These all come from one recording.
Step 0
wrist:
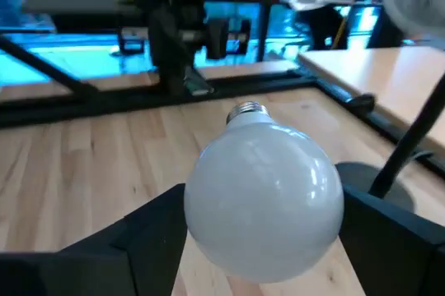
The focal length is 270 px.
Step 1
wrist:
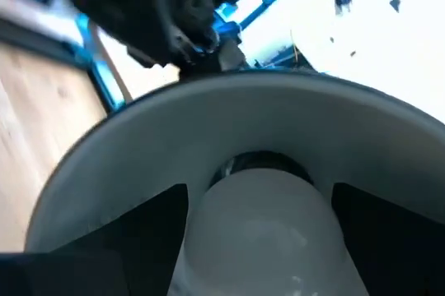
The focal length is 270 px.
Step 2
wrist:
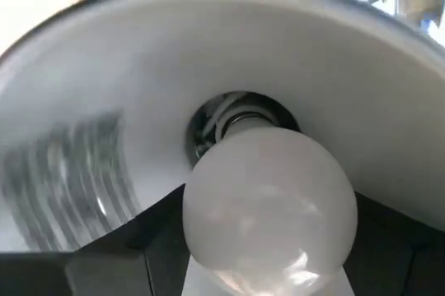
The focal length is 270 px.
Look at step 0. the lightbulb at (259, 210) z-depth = 8.0 cm
